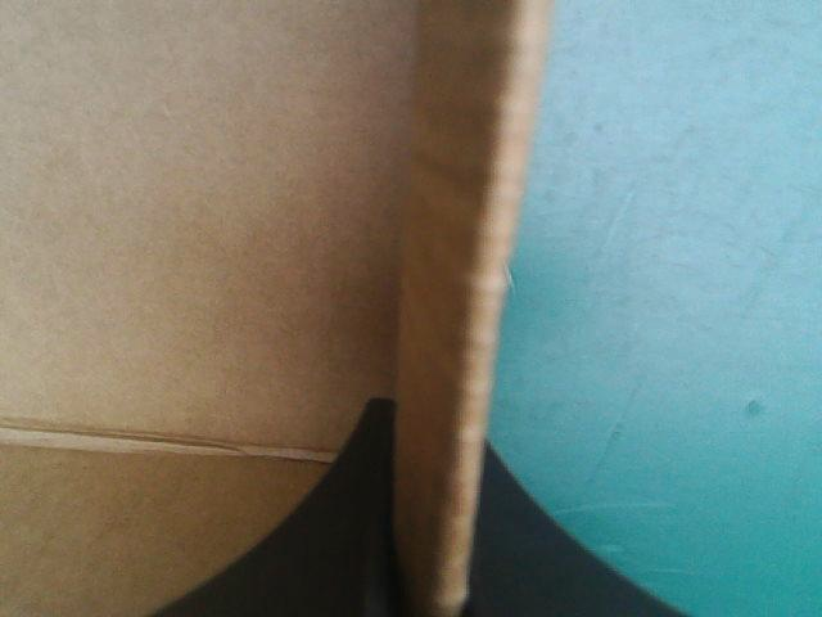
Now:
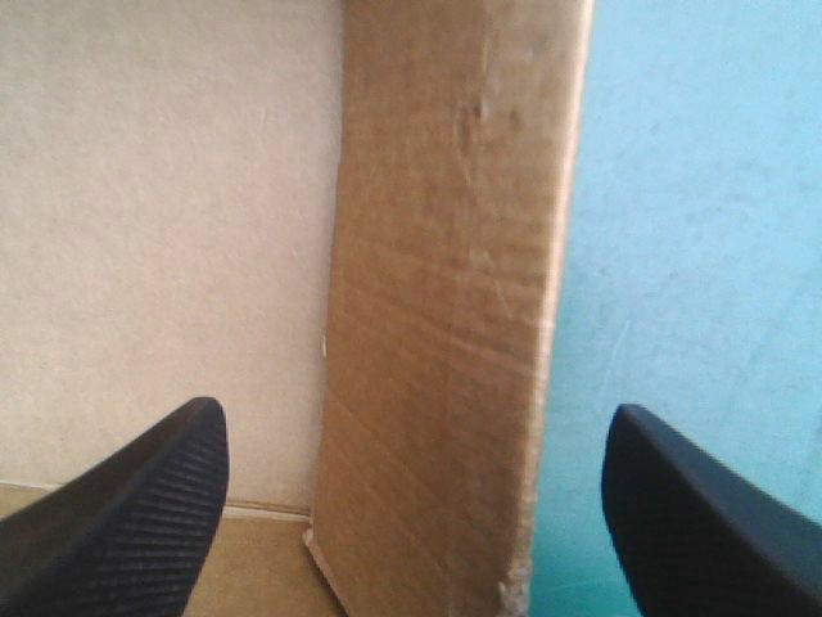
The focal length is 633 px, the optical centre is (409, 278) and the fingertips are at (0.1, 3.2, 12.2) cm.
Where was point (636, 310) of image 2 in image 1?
[641, 178]
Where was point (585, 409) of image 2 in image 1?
[571, 306]
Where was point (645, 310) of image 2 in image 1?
[652, 178]
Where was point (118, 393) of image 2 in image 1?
out of view
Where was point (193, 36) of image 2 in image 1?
out of view
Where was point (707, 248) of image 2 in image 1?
[733, 94]
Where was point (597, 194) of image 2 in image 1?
[592, 23]
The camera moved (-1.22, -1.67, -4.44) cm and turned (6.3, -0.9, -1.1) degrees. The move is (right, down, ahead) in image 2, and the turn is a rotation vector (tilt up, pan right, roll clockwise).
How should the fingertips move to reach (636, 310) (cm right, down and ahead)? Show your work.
In image 1: (641, 178)
Lens distortion: small
Corrected for the turn = (641, 178) rotated by (-6.3, 0.9, 1.1) degrees = (651, 253)
Shift in y = 253 - 310 = -57 px
Pixels from centre = 253 - 278 = -25 px
Depth = (focal length * move down - pixels from centre * move ahead) / shift = (633 * (-1.67) - (-25) * (-4.44)) / (-57) = (-1057.11 - 111) / (-57) = -1168.11 / (-57) = 20.5 cm
Right of the camera = (x - centre x) * depth / focal length = (636 - 409) * 20.5 / 633 = 7.4 cm
Down from the camera = (y - centre y) * depth / focal length = (310 - 278) * 20.5 / 633 = 1.0 cm
Offset = (right, down, depth) - fingertips = (7.4, 1.0, 20.5) - (0.1, 3.2, 12.2) = (7.3, -2.2, 8.3) cm
Would the fingertips close on that exact spot? no
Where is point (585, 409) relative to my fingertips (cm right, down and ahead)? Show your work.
In image 1: (571, 306)
Lens distortion: small
Corrected for the turn = (571, 306) rotated by (-6.3, 0.9, 1.1) degrees = (582, 380)
Shift in y = 380 - 409 = -29 px
Pixels from centre = 380 - 278 = 102 px
Depth = (focal length * move down - pixels from centre * move ahead) / shift = (633 * (-1.67) - 102 * (-4.44)) / (-29) = (-1057.11 - (-452.88)) / (-29) = -604.23 / (-29) = 20.8 cm
Right of the camera = (x - centre x) * depth / focal length = (585 - 409) * 20.8 / 633 = 5.8 cm
Down from the camera = (y - centre y) * depth / focal length = (409 - 278) * 20.8 / 633 = 4.3 cm
Offset = (right, down, depth) - fingertips = (5.8, 4.3, 20.8) - (0.1, 3.2, 12.2) = (5.7, 1.1, 8.6) cm
Would the fingertips close on that exact spot? no
